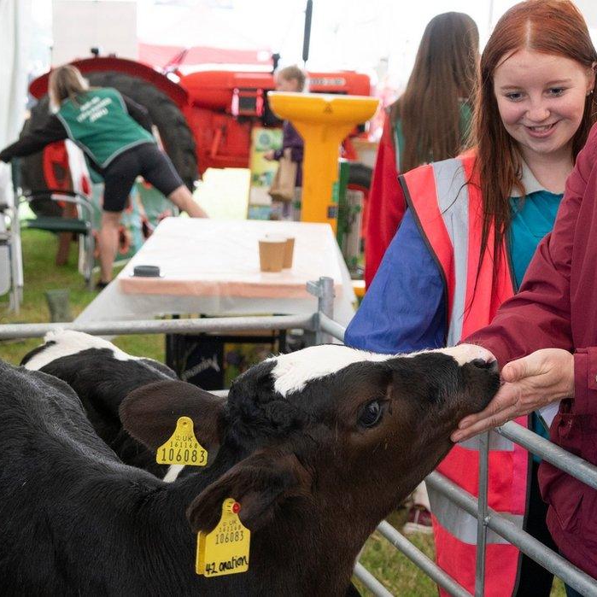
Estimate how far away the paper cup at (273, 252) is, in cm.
453.9
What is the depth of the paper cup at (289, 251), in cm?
463.1
